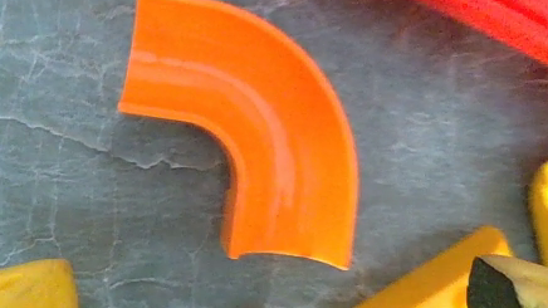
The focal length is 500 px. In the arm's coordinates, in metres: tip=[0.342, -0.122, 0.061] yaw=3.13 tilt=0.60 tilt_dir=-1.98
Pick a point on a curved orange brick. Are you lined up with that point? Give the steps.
Curved orange brick: pixel (243, 132)
Spot straight below the gripper: (236, 251)
Offset right in the image ~ 0.002 m
Offset up in the image ~ 0.030 m
Image right, in the arm's axes = (cos(yaw), sin(yaw)) = (cos(3.13), sin(3.13)) = (-1.000, 0.012)
Image up, in the arm's axes = (-sin(yaw), cos(yaw)) = (-0.012, -1.000)
Move = offset right * image right + offset up * image up = 0.002 * (-1.000, 0.012) + 0.030 * (-0.012, -1.000) = (-0.002, -0.030) m
Goal = tip + move = (0.342, -0.122) + (-0.002, -0.030) = (0.340, -0.152) m
Length of the move = sqrt((-0.002)**2 + (-0.030)**2) = 0.030 m
Lined up (within 0.02 m)? 0.030 >= 0.02, so no
